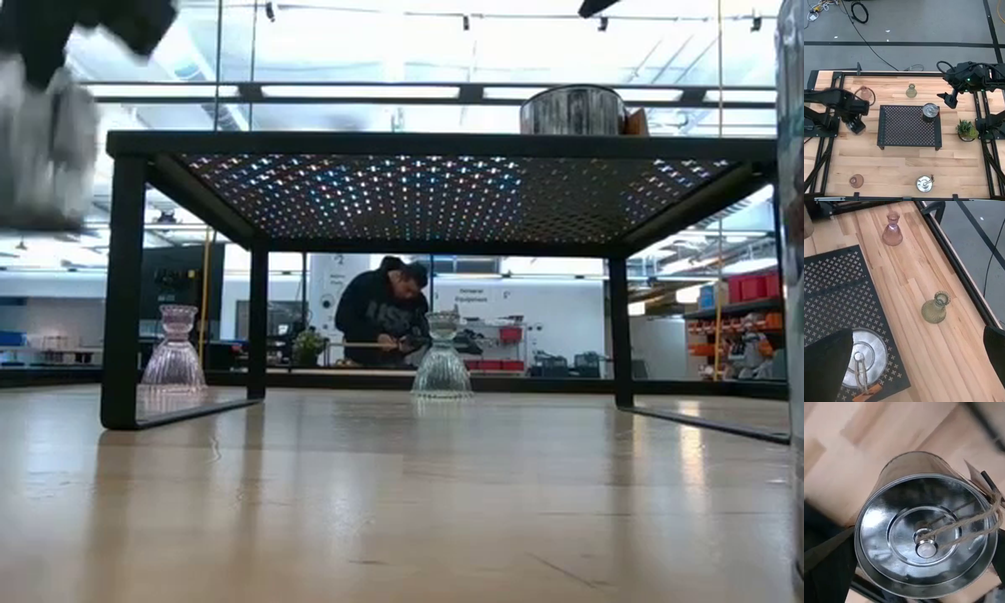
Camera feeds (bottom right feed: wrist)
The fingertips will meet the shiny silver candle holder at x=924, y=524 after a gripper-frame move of 0.2 centimeters to the left, 1.5 centimeters up and 1.6 centimeters back.
